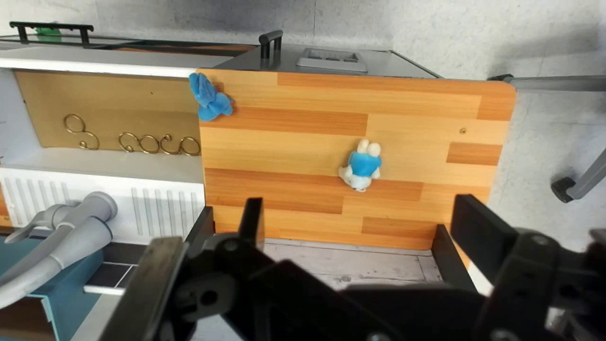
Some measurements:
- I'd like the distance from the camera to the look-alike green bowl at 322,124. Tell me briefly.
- The camera can't see the look-alike green bowl from here.
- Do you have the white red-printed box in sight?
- Nope.
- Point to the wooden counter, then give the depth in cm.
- 426,109, 43.8 centimetres
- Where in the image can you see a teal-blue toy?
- 212,98
